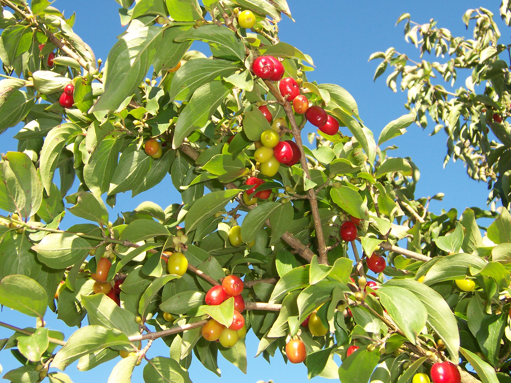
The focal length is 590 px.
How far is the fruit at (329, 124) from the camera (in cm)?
51.5
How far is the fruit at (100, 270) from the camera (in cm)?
48.0
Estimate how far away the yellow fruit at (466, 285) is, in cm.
57.0
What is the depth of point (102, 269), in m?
0.472
